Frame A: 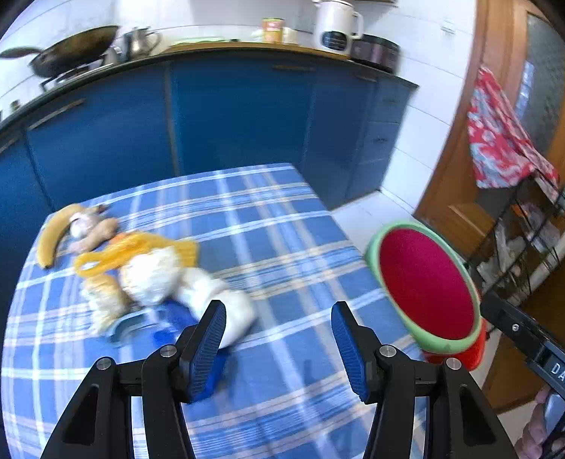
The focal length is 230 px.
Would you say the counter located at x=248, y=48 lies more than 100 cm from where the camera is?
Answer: No.
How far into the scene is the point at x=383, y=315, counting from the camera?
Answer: 23.4 cm.
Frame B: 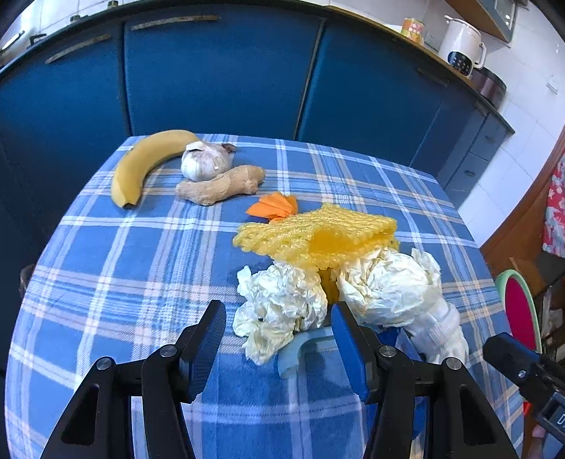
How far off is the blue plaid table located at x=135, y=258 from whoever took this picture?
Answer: 16.7 cm.
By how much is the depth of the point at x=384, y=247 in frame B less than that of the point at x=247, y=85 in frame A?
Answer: 42.8 cm.
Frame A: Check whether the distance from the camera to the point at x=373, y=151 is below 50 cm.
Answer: No.
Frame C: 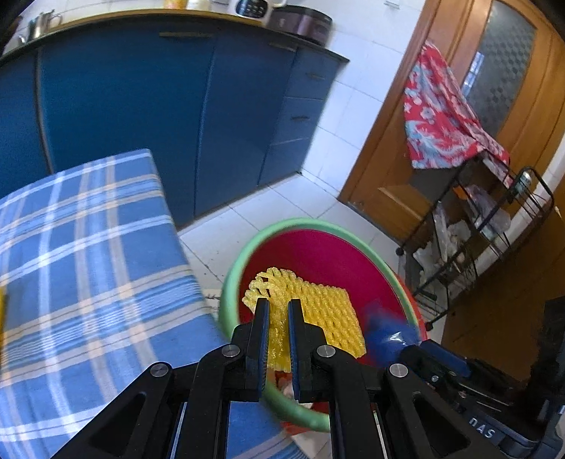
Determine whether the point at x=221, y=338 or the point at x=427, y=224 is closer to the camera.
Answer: The point at x=221, y=338.
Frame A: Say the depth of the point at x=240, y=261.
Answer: 27.5 cm.
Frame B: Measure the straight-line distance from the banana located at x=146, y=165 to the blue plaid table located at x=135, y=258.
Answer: 11.8 cm.
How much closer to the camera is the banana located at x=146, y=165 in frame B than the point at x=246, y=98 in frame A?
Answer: 35.9 cm.
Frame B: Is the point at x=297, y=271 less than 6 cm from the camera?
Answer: No.
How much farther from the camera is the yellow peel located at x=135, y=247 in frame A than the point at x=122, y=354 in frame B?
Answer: 7.0 cm.
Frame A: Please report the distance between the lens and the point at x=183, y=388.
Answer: 5.7 cm.
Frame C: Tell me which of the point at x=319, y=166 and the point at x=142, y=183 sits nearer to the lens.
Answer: The point at x=142, y=183.
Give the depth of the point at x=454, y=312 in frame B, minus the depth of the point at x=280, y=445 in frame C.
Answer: 2.2 cm.
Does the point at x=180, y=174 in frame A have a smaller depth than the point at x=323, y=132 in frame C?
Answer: Yes.
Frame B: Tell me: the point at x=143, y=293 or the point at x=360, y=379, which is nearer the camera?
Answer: The point at x=360, y=379.
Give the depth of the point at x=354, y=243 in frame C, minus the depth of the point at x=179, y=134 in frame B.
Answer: 5.6 cm.
